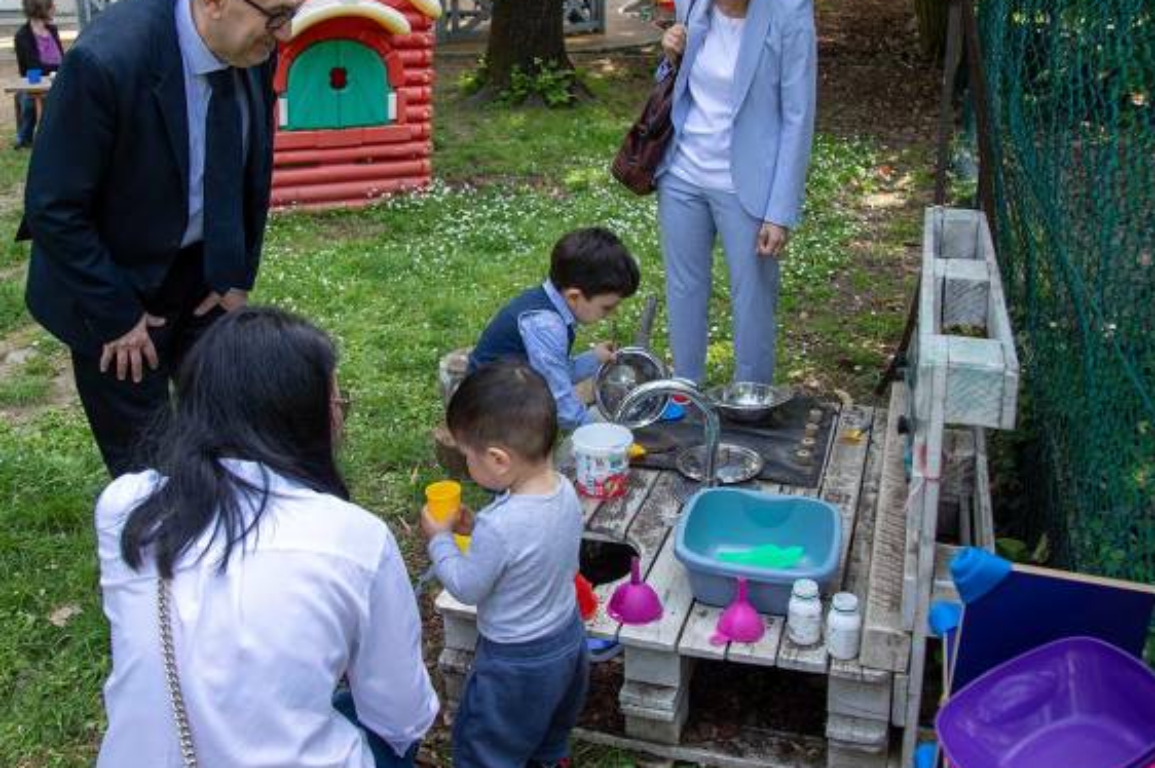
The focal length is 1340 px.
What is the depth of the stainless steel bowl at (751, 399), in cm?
436.7
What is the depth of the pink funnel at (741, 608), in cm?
309.0
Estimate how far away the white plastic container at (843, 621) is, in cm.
296.1
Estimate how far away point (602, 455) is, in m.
3.73
